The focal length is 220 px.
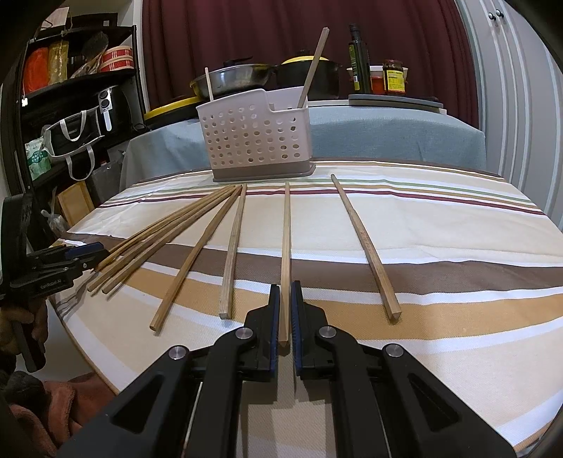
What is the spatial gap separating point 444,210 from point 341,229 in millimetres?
130

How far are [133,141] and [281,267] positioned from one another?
3.089ft

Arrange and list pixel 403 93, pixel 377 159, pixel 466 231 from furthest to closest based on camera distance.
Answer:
pixel 403 93, pixel 377 159, pixel 466 231

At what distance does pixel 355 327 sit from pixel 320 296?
0.030 metres

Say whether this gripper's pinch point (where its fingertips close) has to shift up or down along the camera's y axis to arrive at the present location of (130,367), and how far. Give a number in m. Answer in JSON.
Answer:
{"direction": "down", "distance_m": 0.044}

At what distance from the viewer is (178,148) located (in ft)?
2.067

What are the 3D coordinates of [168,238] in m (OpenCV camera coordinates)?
(-0.126, 0.000, 0.212)

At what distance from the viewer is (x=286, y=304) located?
0.120 meters

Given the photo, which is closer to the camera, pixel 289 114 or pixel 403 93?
pixel 289 114

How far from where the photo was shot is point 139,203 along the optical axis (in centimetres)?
36.2

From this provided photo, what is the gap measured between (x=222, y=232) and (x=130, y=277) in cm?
10.5

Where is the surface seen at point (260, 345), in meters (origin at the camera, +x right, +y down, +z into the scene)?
(-0.008, 0.039, 0.072)

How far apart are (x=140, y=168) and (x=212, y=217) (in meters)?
0.736

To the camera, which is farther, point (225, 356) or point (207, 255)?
point (207, 255)

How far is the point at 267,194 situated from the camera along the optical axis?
28.0 cm

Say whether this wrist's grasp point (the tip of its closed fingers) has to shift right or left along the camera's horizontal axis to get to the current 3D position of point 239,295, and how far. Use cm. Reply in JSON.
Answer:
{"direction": "left", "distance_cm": 3.0}

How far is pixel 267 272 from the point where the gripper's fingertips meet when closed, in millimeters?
29

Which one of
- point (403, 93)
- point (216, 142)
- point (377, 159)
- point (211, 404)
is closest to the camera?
point (211, 404)

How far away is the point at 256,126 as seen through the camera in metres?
0.296

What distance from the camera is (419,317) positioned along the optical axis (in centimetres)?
9.9

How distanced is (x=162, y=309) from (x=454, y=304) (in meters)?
0.190

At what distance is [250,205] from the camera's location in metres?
0.257

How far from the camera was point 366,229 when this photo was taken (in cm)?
17.9

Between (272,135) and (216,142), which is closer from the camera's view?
(272,135)

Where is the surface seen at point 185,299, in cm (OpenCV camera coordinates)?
(-7.0, 4.4, 13.9)

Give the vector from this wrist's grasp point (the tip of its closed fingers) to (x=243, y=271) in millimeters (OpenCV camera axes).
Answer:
(-31, -12, 28)

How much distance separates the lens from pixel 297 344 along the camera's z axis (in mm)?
72
